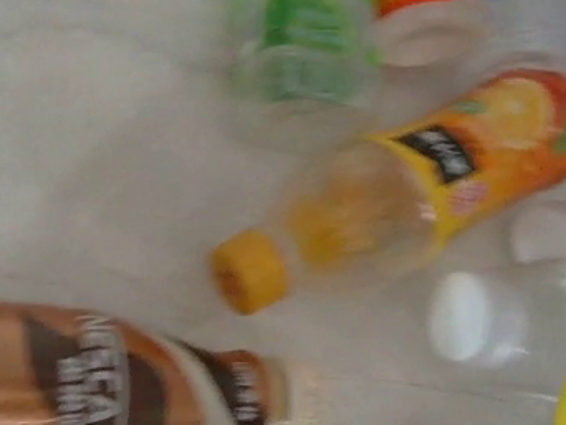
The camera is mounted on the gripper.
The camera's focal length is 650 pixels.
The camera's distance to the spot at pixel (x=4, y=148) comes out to 25.7 cm.
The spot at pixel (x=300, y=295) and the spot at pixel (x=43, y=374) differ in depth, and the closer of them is the spot at pixel (x=43, y=374).
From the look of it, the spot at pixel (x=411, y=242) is 27.2 cm from the camera.
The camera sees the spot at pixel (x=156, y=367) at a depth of 21.5 cm.
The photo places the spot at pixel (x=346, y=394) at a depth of 29.9 cm.
